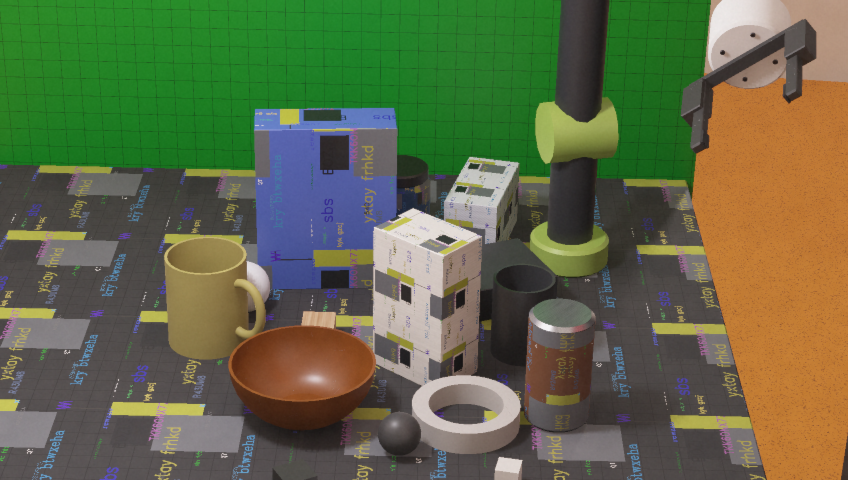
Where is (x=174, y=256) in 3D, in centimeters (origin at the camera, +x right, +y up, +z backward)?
(-26.9, -1.8, -194.2)

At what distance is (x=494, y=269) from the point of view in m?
2.038

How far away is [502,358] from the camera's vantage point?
1.933 m

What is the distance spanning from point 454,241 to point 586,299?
0.945 feet

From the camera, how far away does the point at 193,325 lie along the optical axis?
1.911 meters

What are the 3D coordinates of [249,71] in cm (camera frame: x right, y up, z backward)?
(-22.2, 21.4, -229.7)

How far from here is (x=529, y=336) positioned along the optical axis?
178.8cm

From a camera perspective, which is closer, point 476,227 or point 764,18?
point 764,18

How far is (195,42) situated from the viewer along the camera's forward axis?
7.480 feet

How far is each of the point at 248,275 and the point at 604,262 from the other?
0.427m

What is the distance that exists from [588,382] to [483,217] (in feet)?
1.165

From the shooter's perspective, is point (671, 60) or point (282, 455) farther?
point (671, 60)

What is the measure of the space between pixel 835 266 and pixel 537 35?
1.408 meters

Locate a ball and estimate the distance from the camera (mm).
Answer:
[399,433], 1748 mm

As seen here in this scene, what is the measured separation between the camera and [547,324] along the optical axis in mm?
1764

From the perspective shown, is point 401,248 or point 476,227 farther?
point 476,227

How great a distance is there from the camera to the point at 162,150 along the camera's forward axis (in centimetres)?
234.9

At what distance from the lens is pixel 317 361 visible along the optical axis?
188.1 cm
